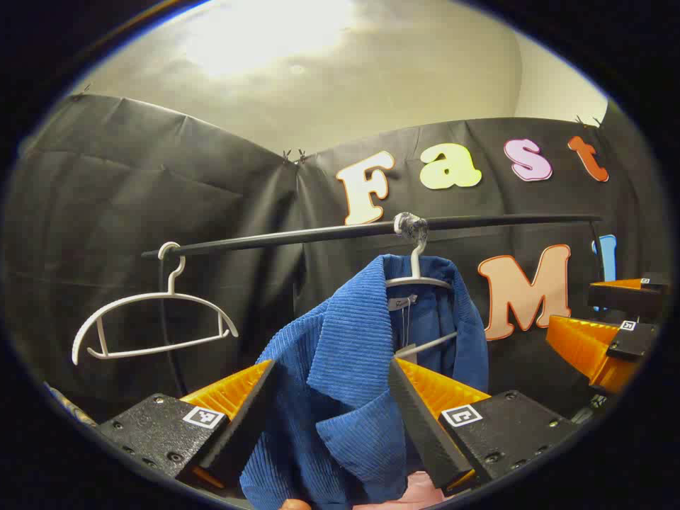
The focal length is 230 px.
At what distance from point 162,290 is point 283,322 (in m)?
0.608

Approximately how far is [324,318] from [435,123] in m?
1.018

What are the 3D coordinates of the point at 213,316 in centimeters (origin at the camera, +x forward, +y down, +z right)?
(58.2, 20.8, -37.8)

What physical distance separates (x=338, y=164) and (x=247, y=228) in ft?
1.742

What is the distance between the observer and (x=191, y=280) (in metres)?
0.546

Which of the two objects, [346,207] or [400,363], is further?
[346,207]

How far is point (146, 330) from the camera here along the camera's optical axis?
399 mm

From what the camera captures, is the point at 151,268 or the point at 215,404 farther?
the point at 151,268

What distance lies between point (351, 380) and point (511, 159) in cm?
91.7

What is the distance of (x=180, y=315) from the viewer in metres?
0.494

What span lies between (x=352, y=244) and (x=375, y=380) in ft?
2.367

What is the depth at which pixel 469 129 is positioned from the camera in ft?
2.251

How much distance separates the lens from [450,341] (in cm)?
26.6

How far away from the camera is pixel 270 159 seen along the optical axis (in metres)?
0.932

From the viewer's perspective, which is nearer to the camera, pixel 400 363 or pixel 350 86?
pixel 400 363

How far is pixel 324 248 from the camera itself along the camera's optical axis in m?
0.908

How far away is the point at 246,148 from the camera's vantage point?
0.808m

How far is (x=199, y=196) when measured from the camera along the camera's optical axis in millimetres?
605

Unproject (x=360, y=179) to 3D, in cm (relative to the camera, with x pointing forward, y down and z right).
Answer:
(86.8, -34.6, 8.5)

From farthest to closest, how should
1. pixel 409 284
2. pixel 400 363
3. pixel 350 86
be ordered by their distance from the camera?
pixel 350 86 > pixel 409 284 > pixel 400 363

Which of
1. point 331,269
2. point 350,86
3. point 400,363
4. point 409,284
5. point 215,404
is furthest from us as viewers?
point 350,86

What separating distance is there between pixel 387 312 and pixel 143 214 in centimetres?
65.1

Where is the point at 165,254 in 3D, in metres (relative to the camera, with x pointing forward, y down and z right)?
(0.269, -0.002, -0.263)
